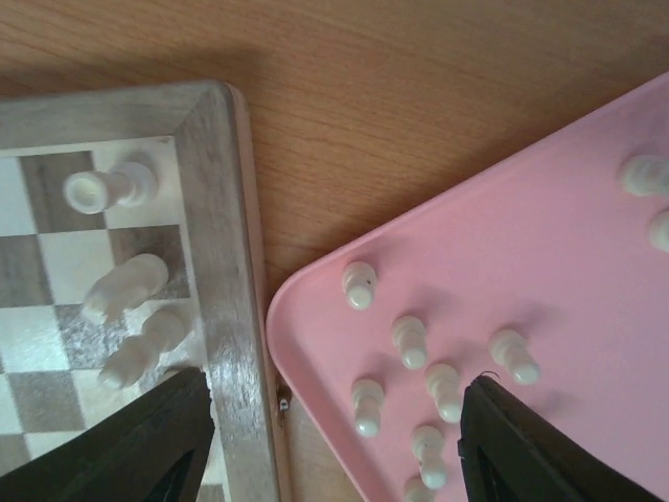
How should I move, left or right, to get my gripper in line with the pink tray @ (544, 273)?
right

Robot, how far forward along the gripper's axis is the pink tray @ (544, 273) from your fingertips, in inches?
about 3.4 inches

